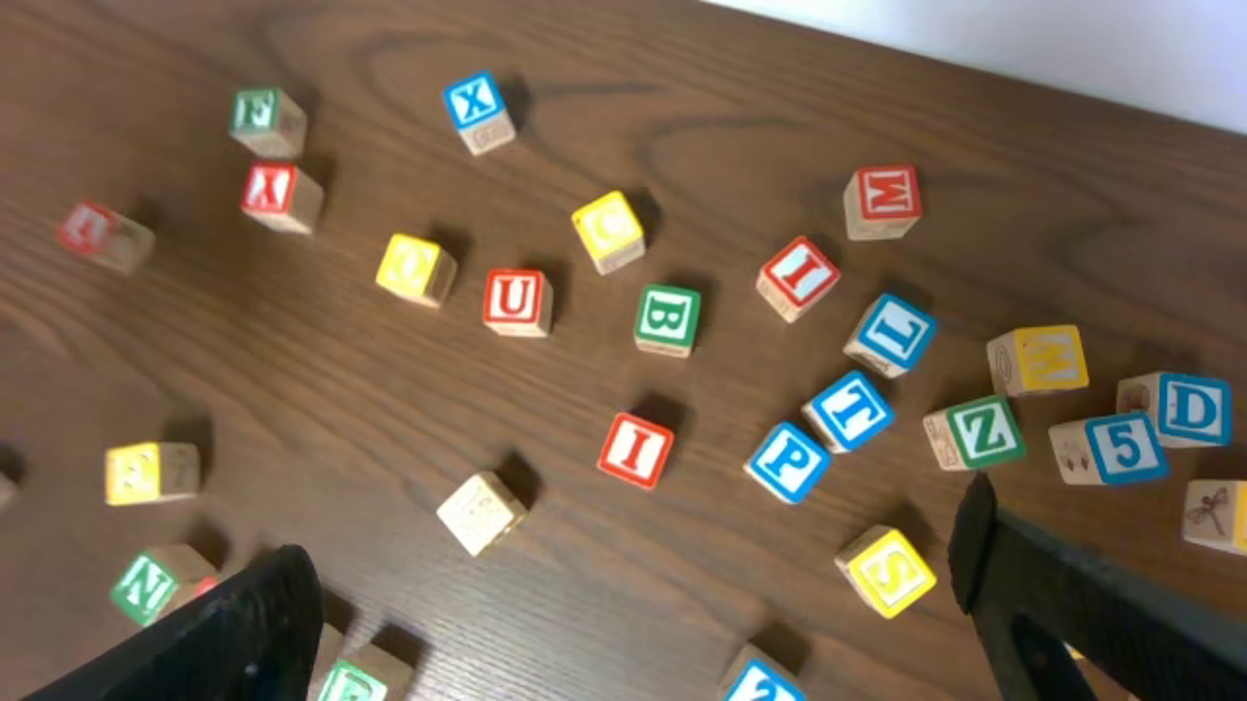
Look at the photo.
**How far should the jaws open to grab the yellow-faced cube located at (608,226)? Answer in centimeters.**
Roughly 3.0 centimeters.

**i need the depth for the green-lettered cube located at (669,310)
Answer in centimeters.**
I'd estimate 32.7 centimeters.

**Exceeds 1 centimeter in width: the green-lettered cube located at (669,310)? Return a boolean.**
true

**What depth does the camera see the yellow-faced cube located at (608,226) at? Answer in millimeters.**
Its depth is about 338 millimeters.

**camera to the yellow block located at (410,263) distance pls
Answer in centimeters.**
It's about 34.8 centimeters away.

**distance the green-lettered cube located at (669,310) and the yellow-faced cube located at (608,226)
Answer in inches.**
My estimate is 2.2 inches.

